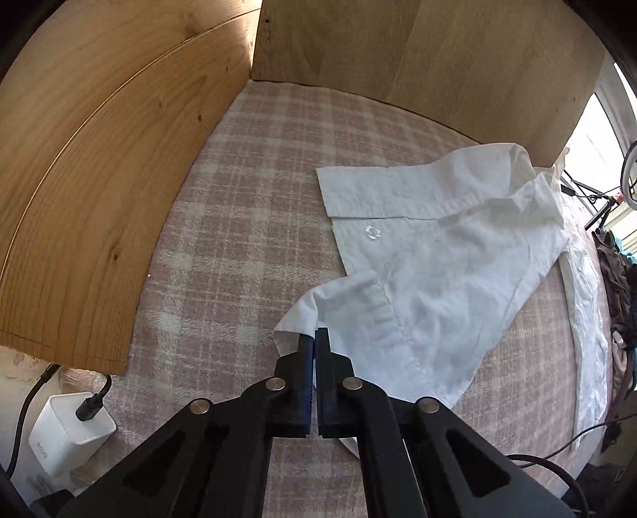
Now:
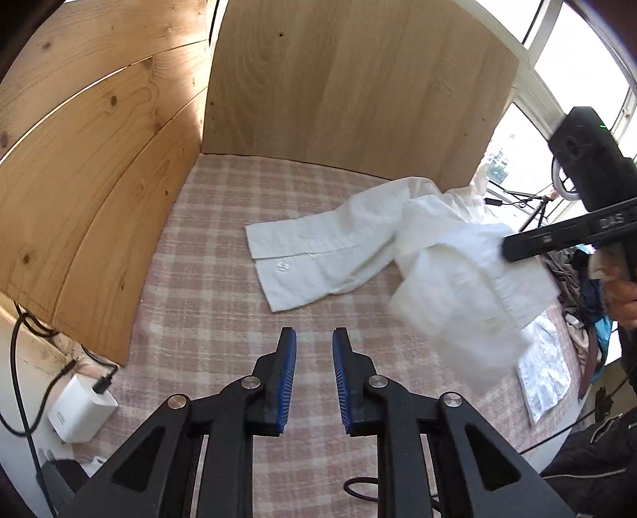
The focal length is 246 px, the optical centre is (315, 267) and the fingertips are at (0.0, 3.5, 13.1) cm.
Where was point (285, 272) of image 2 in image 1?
[375, 242]
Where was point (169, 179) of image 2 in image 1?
[205, 101]
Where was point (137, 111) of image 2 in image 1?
[161, 6]
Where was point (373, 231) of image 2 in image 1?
[478, 200]
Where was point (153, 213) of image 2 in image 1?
[177, 143]
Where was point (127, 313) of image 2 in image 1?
[126, 296]
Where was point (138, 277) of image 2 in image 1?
[144, 237]
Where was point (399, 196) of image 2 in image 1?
[501, 164]
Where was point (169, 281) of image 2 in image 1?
[194, 245]
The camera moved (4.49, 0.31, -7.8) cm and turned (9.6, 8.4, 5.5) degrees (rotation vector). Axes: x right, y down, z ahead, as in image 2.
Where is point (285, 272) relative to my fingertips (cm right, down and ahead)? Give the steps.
Same point in image 1: (375, 242)
Lens distortion: small
Corrected for the turn = (375, 242) rotated by (-9.6, -8.4, -5.5) degrees = (337, 280)
Shift in x = 337 - 285 = 52 px
Pixels from centre = 337 - 315 = 22 px
Depth = (focal length × move right - pixels from centre × move ahead) / shift = (246 × 4.49 - 22 × (-7.8)) / 52 = (1104.54 - (-171.6)) / 52 = 1276.14 / 52 = 24.5 cm
Right of the camera = (x - centre x) × depth / focal length = (285 - 315) × 24.5 / 246 = -3.0 cm
Down from the camera = (y - centre y) × depth / focal length = (272 - 267) × 24.5 / 246 = 0.5 cm
From the fingertips = (right, down, depth) - fingertips = (-3.0, 0.5, 24.5) - (0.0, 3.5, 13.1) = (-3.0, -3.0, 11.4) cm
Between the fingers? no
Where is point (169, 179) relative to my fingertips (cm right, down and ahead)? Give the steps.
Same point in image 1: (205, 101)
Lens distortion: too large to triangulate
Estimated depth ≈ 23.5 cm
Right of the camera ≈ -16.9 cm
Down from the camera ≈ -10.3 cm
From the fingertips = (right, down, depth) - fingertips = (-16.9, -10.3, 23.5) - (0.0, 3.5, 13.1) = (-16.9, -13.8, 10.4) cm
Between the fingers? no
